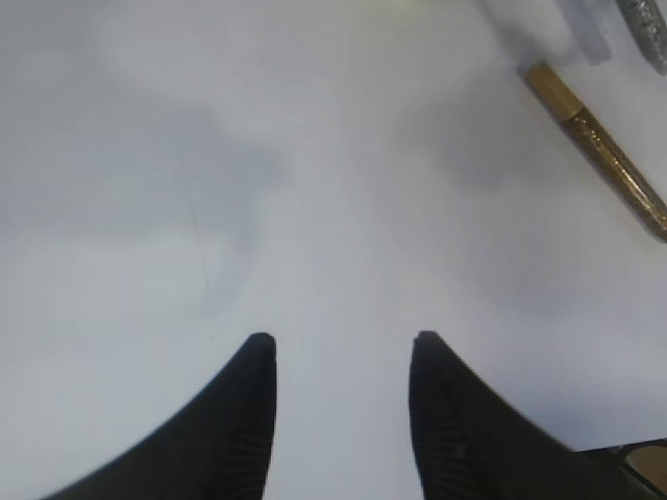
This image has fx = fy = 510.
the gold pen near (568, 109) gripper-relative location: Right: 11.3 centimeters, up: 3.8 centimeters, forward: 16.0 centimeters
